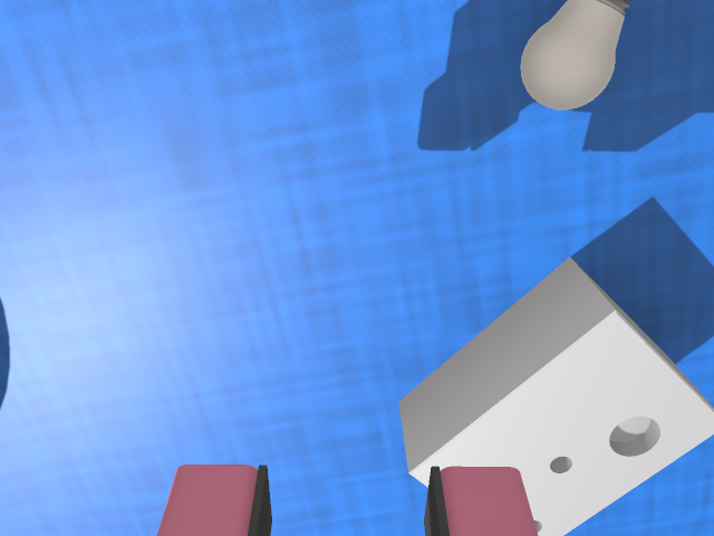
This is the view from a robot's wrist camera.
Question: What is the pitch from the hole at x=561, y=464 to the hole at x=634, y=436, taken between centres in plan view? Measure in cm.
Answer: 2.0

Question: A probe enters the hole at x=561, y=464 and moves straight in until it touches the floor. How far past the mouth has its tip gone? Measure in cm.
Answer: 0.4

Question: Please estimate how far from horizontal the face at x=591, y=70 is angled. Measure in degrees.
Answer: 12

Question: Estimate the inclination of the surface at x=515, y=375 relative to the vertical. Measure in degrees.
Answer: 0

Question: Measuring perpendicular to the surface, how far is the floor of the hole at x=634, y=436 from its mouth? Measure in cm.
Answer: 0.5

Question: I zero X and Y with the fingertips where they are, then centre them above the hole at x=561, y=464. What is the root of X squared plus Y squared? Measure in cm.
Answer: 6.7

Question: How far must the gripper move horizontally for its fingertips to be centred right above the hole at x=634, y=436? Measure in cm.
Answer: 7.9

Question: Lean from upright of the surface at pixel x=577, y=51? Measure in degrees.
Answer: 69

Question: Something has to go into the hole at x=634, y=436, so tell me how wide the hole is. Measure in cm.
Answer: 1.3

